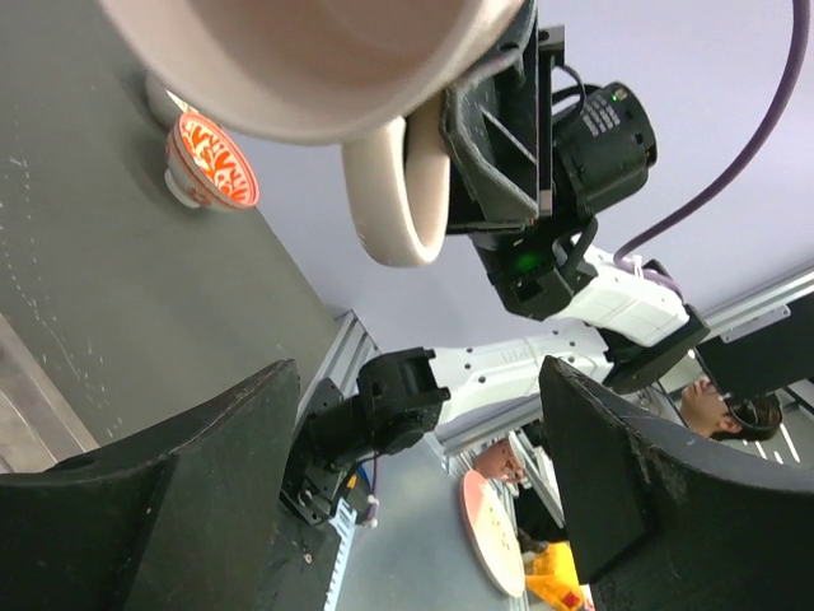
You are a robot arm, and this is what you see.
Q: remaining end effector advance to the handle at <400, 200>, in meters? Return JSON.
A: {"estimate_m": 0.011}
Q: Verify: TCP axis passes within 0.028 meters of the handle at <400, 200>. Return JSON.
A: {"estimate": false}
